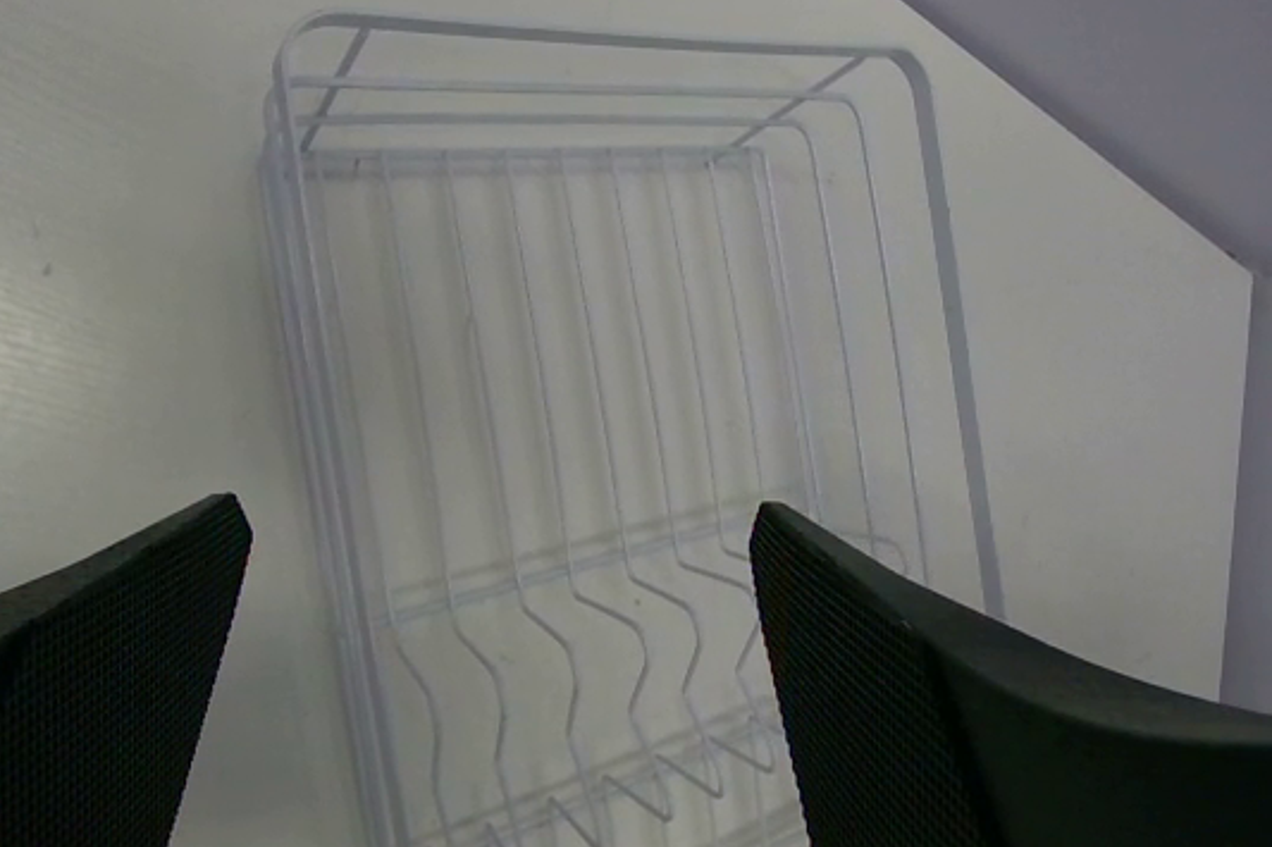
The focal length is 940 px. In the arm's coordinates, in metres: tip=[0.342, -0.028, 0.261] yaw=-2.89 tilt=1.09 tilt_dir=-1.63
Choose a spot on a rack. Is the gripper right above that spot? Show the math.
Rack: pixel (602, 425)
Spot straight below the gripper: (197, 512)
Gap right in the image ≈ 0.186 m
Gap up in the image ≈ 0.045 m
Image right, in the arm's axes = (cos(yaw), sin(yaw)) = (cos(-2.89), sin(-2.89)) = (-0.969, -0.249)
Image up, in the arm's axes = (-sin(yaw), cos(yaw)) = (0.249, -0.969)
Move = gap right × image right + gap up × image up = 0.186 × (-0.969, -0.249) + 0.045 × (0.249, -0.969) = (-0.169, -0.090) m
Goal = tip + move = (0.342, -0.028) + (-0.169, -0.090) = (0.173, -0.118) m
Length of the move = √((-0.169)² + (-0.090)²) = 0.191 m
Lined up (within 0.02 m)? 0.191 ≥ 0.02, so no
